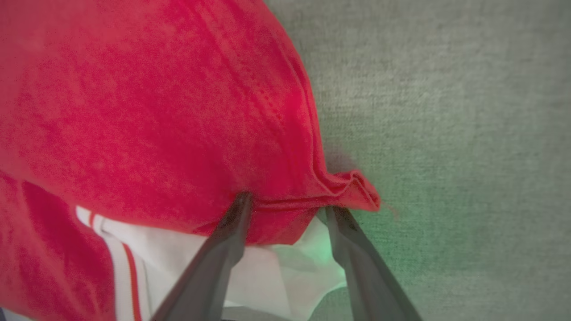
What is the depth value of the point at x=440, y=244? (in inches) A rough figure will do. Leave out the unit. 4
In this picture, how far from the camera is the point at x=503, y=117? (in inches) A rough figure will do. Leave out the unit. 3
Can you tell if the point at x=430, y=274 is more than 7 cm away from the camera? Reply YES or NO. YES.
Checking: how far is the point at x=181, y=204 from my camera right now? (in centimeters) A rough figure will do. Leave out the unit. 11
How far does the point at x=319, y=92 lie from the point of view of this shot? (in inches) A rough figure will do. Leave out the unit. 4
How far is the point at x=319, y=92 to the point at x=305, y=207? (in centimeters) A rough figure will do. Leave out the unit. 5
